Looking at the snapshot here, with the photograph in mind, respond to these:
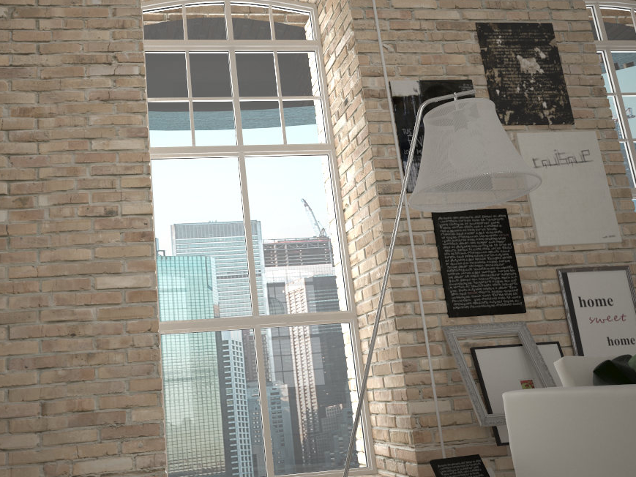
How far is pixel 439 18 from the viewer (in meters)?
4.74

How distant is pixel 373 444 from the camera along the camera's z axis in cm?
452

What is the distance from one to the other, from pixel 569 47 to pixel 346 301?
240 cm

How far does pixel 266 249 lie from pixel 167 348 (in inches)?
39.3

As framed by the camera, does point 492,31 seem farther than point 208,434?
Yes

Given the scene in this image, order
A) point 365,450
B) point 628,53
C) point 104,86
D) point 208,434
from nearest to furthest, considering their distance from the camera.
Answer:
point 104,86 → point 208,434 → point 365,450 → point 628,53

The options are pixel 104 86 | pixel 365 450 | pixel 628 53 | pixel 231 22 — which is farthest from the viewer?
pixel 628 53

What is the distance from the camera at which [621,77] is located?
5.95 metres

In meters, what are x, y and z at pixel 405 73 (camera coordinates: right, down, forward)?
(0.58, -1.11, 4.55)

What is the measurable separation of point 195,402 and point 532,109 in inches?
119

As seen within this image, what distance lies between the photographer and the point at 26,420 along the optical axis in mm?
3341

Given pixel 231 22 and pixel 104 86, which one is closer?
pixel 104 86

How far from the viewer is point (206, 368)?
14.3 feet

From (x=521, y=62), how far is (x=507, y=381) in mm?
2207

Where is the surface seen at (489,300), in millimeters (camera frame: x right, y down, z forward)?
(1046, 383, 4271)

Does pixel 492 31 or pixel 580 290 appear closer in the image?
pixel 580 290

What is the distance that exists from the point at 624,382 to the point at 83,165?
294 centimetres

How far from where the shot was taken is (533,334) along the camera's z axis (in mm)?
4320

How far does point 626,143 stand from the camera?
19.0ft

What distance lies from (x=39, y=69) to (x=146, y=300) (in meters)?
1.60

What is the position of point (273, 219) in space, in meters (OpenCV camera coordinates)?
(-0.33, -0.14, 4.77)

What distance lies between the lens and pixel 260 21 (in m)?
5.15

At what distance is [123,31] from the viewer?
406 cm
